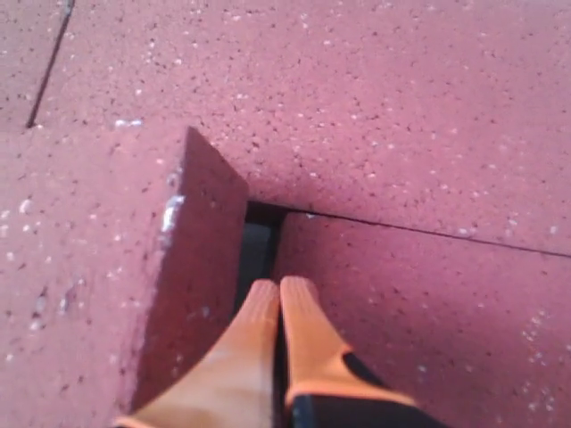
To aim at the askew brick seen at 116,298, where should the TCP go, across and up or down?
40 millimeters left, 12 millimeters up.
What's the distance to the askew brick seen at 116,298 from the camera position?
105 millimeters.
